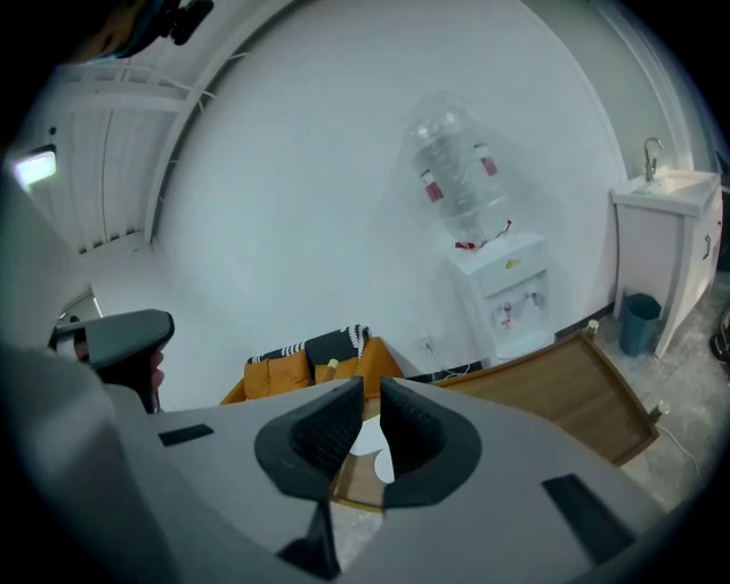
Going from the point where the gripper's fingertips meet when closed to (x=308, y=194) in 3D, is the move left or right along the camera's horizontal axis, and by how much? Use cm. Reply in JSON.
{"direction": "left", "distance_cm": 29.1}

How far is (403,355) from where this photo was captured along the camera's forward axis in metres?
1.074

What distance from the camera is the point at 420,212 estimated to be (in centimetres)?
69.1

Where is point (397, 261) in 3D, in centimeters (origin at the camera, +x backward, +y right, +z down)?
(-81.5, 14.2, -15.4)

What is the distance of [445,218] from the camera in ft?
1.743

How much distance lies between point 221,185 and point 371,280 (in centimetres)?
121.9

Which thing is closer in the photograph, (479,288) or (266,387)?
(479,288)

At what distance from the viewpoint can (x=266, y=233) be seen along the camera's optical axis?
0.924m

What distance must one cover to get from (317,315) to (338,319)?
145mm

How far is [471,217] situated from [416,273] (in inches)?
15.45

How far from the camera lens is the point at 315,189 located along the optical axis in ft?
2.471

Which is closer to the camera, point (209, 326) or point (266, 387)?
point (266, 387)

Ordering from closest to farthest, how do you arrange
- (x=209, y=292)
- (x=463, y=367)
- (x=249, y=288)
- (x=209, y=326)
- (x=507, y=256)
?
(x=507, y=256) < (x=463, y=367) < (x=249, y=288) < (x=209, y=292) < (x=209, y=326)

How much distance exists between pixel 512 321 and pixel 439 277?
37.4cm

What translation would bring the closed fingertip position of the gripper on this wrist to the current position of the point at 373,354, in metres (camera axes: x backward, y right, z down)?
(-0.807, 0.037, 0.277)

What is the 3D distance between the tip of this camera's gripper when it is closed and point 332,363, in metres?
0.433

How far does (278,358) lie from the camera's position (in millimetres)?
1281

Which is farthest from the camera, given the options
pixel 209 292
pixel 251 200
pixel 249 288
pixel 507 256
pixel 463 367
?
pixel 209 292

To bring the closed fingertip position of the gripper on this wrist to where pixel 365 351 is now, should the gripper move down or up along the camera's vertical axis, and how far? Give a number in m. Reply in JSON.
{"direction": "down", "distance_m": 0.275}

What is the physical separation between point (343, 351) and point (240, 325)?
1.124 m

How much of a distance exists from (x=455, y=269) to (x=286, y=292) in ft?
3.250

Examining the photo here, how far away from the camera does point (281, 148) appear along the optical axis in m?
0.689

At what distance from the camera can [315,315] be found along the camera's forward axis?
3.610ft

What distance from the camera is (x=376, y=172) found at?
25.97 inches

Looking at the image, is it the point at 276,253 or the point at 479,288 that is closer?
the point at 479,288

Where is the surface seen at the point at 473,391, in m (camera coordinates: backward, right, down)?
(-0.332, 0.246, 0.228)

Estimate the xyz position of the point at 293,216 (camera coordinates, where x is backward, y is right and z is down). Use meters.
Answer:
(-0.838, -0.399, -0.417)
